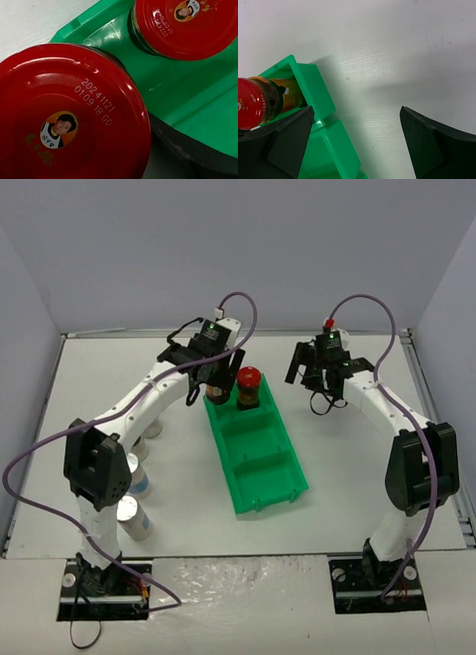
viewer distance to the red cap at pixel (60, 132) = 99 mm.
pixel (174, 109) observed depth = 246 mm.
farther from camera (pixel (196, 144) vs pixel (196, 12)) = Pixel (196, 12).
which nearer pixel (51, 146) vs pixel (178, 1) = Pixel (51, 146).
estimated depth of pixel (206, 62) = 308 mm.
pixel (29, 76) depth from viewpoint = 95 mm.
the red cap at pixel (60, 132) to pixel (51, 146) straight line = 6 mm.
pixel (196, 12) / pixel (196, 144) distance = 101 mm.
